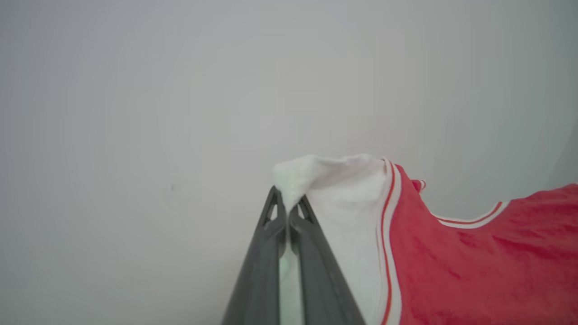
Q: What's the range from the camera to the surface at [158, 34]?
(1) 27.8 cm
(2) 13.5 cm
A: 1
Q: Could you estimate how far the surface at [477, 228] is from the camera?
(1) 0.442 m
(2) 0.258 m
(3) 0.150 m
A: 2
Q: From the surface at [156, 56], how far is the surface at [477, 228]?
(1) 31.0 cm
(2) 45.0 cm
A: 2
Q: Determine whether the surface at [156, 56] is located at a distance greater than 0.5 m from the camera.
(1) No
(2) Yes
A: 1
